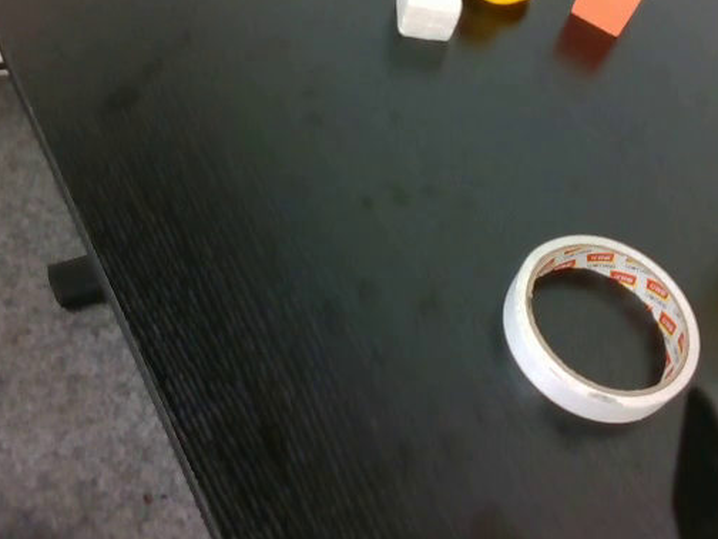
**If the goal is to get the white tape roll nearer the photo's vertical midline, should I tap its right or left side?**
right

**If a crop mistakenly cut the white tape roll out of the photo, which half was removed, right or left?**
right

